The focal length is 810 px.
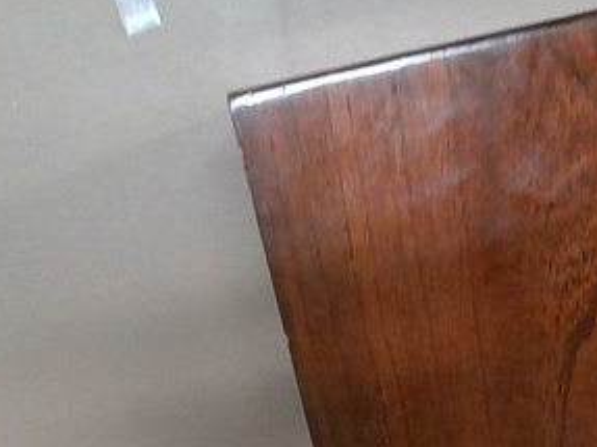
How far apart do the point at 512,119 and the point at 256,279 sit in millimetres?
268

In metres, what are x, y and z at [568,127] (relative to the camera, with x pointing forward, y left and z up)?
(0.360, -0.120, 0.042)

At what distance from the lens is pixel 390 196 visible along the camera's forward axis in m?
0.362

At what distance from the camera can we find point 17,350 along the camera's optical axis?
583 mm

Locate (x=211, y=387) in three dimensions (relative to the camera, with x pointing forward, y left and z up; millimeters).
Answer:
(589, 64, -122)

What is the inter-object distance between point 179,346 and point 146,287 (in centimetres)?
4.9

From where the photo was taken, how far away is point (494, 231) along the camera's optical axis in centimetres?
36.5

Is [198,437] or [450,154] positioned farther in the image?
[198,437]

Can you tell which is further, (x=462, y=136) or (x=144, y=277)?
(x=144, y=277)

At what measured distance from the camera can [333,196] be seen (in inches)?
14.22

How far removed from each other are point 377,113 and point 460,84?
3.8 centimetres

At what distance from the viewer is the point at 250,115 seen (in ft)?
1.168

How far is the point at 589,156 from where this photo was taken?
0.362 meters

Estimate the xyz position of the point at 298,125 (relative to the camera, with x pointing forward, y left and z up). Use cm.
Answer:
(35.7, 0.0, 4.2)

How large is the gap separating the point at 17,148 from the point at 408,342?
1.081ft

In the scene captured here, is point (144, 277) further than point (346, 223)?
Yes

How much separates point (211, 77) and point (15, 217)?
0.168 m

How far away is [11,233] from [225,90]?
182mm

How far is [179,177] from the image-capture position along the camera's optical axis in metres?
0.569

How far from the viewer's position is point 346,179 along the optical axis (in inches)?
14.19

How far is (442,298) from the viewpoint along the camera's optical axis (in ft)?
1.209
